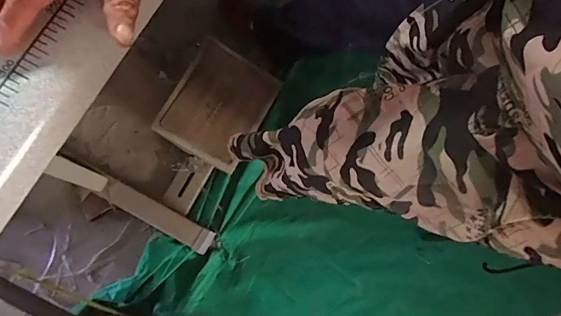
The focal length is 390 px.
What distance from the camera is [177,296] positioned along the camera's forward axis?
871mm

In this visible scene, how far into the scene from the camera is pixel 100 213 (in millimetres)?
1023

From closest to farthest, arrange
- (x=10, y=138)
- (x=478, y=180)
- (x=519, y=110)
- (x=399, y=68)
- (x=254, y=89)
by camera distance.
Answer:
(x=10, y=138), (x=519, y=110), (x=478, y=180), (x=399, y=68), (x=254, y=89)

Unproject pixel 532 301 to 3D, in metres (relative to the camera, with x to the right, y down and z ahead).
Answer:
(0.525, 0.300, 0.823)

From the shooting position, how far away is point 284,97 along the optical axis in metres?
1.000

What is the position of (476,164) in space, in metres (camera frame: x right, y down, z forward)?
(0.213, 0.008, 0.428)

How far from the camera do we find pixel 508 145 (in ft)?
1.278

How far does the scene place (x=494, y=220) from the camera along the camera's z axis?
0.433 metres

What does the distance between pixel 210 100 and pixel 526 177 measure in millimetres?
707

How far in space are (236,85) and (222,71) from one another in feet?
0.152

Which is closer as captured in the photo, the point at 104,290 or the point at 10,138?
the point at 10,138

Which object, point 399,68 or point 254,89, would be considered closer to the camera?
point 399,68

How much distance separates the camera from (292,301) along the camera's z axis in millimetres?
904

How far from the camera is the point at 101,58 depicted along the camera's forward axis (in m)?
0.279

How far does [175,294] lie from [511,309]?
71.8 cm

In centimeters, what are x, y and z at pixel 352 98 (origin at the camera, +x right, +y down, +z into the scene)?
(9.5, -7.9, 52.0)

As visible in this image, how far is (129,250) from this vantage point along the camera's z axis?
93.8 centimetres

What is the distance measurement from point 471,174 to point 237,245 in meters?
0.606

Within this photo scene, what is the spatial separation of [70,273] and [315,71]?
76.3cm

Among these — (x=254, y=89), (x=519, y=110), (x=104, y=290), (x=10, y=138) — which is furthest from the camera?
(x=254, y=89)

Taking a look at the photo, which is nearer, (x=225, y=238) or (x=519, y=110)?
(x=519, y=110)

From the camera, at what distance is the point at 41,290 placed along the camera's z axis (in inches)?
34.51

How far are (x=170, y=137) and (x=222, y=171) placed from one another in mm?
143
